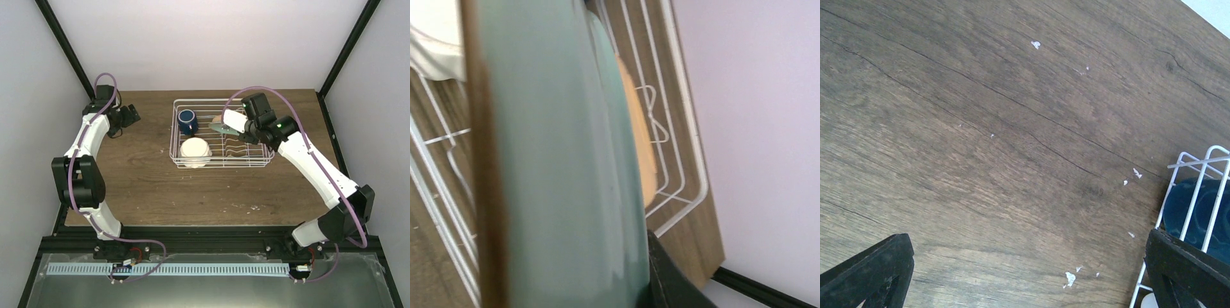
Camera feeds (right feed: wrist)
Q1. How much distance lies between the spot at [900, 218] and the blue mug at [1197, 207], point to point?
(A) 21.0 inches (B) 11.1 inches (C) 5.9 inches
A1. B

Q2. How much distance lies between the spot at [983, 134] and the spot at [1030, 251], point to point?
(A) 4.9 inches (B) 8.1 inches
A2. A

Q3. How much distance lies between the spot at [1075, 189] and the spot at [1205, 49], point to point?
(A) 4.1 inches (B) 10.6 inches (C) 2.5 inches (D) 6.6 inches
A3. B

